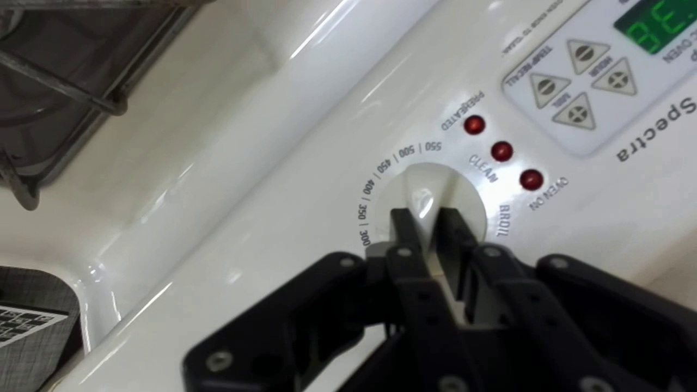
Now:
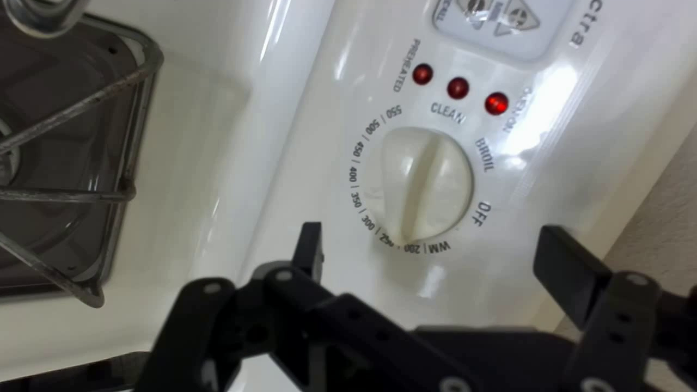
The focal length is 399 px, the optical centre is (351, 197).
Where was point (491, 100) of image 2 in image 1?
[527, 174]
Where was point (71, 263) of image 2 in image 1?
[17, 152]
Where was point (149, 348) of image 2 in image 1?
[56, 272]
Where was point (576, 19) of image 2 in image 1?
[628, 139]
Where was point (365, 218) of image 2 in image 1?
[363, 232]
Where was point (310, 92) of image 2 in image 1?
[358, 94]
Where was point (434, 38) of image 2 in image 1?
[497, 98]
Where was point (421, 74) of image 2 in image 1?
[473, 124]
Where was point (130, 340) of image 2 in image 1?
[41, 256]
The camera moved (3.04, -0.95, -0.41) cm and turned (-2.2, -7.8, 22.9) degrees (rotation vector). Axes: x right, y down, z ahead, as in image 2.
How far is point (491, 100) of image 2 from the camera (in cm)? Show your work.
In image 1: (527, 174)
Lens distortion: small
Corrected for the turn = (527, 174) rotated by (2.2, 7.8, -22.9) degrees = (568, 74)
Shift in x = 568 - 491 = 77 px
Pixels from centre = 568 - 351 = 217 px
Depth = (focal length × move right - pixels from centre × move ahead) / shift = (399 × 3.04 - 217 × (-0.41)) / 77 = (1212.96 - (-88.97)) / 77 = 1301.93 / 77 = 16.9 cm
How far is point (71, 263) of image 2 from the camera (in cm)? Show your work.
In image 1: (17, 152)
Lens distortion: small
Corrected for the turn = (17, 152) rotated by (2.2, 7.8, -22.9) degrees = (105, 253)
Shift in x = 105 - 71 = 34 px
Pixels from centre = 105 - 351 = -246 px
Depth = (focal length × move right - pixels from centre × move ahead) / shift = (399 × 3.04 - (-246) × (-0.41)) / 34 = (1212.96 - 100.86) / 34 = 1112.1 / 34 = 32.7 cm
